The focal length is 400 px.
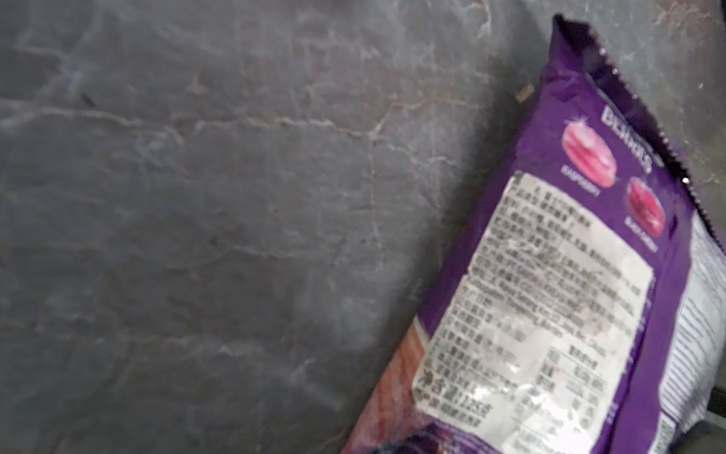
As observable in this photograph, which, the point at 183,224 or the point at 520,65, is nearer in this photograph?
the point at 183,224

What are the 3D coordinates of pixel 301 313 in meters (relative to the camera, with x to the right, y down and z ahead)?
(-0.013, 0.018, 0.087)

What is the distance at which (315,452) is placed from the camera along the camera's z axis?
8.8cm

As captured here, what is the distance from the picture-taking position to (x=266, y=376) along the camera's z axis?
0.272 ft

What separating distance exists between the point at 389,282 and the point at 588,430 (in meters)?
0.060

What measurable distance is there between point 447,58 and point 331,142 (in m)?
0.040

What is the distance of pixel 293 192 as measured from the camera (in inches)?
3.40

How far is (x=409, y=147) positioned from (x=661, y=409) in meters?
0.100

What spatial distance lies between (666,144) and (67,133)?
139mm

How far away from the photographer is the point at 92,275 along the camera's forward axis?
0.231 ft

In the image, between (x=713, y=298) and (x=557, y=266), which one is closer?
(x=557, y=266)

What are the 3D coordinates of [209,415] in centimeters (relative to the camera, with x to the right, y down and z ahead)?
(-3.0, 3.5, 7.8)

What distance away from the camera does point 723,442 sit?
0.326ft

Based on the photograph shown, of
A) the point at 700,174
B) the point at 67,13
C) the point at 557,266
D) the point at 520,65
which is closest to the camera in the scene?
the point at 67,13

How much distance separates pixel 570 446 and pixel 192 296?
0.091 m

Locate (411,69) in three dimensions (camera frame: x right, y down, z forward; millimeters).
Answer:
(12, -36, 100)

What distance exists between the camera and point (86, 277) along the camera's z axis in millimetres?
70

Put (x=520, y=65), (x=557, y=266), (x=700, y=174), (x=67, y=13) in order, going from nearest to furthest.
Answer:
1. (x=67, y=13)
2. (x=557, y=266)
3. (x=520, y=65)
4. (x=700, y=174)

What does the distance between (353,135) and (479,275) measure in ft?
0.136

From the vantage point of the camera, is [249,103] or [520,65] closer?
[249,103]

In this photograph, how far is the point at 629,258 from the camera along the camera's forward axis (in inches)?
3.89

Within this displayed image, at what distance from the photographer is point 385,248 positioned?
0.097m

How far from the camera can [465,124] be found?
0.356ft
